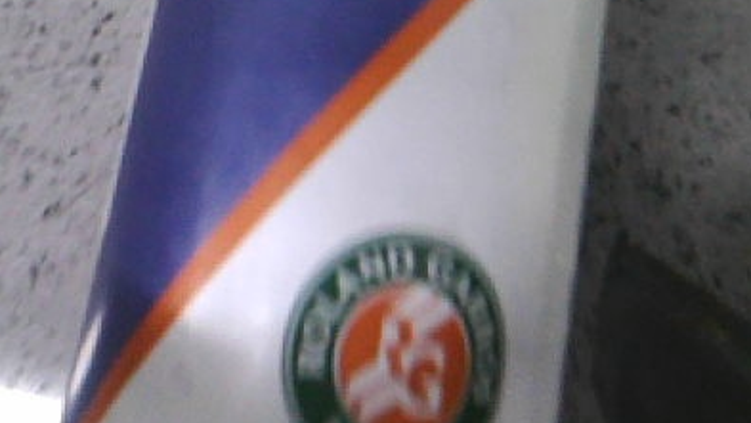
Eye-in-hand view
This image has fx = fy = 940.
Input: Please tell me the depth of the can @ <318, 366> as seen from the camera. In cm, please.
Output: 11.2 centimetres
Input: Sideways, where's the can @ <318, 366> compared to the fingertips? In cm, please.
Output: Right 0.3 centimetres
